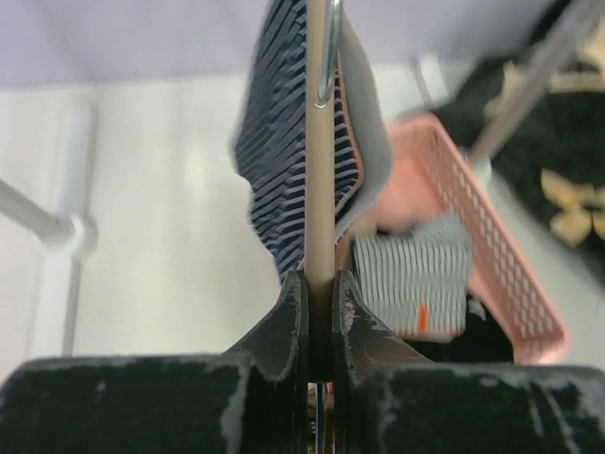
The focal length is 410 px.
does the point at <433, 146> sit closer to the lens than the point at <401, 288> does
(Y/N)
N

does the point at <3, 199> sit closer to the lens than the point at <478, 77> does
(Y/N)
Y

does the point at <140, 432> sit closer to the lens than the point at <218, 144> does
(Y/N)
Y

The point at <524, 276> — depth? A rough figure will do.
413mm

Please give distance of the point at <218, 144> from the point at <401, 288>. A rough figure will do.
307mm

